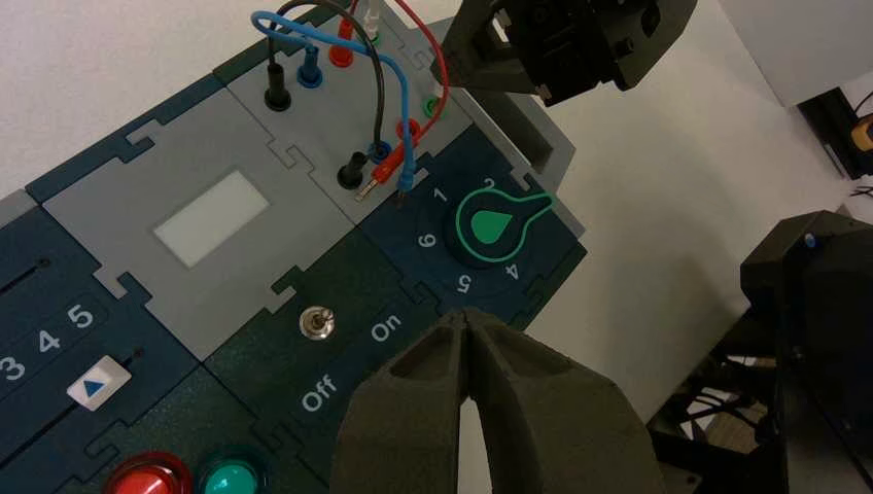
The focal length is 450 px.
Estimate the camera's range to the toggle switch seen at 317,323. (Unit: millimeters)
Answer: 223 mm
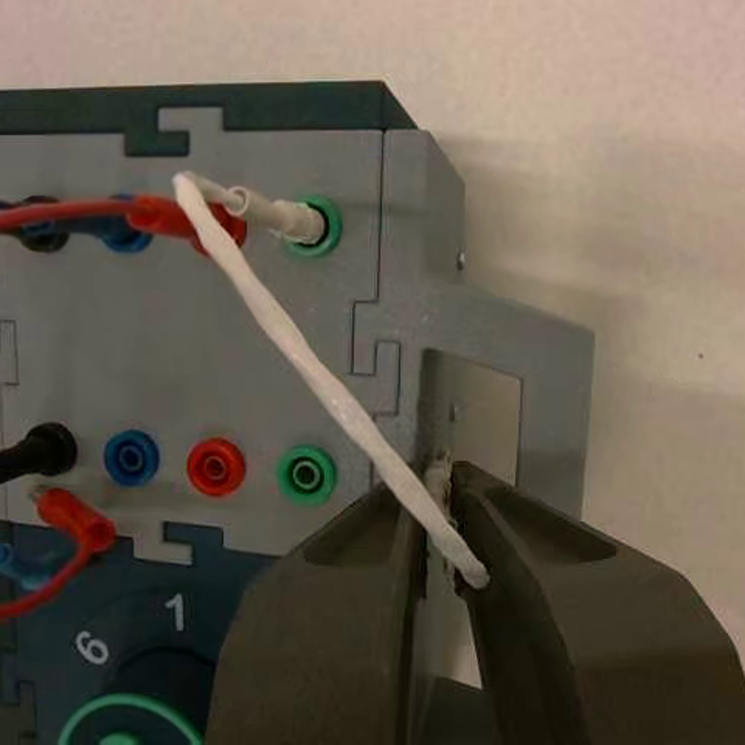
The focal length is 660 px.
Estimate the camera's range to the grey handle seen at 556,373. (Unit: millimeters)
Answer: 139 mm
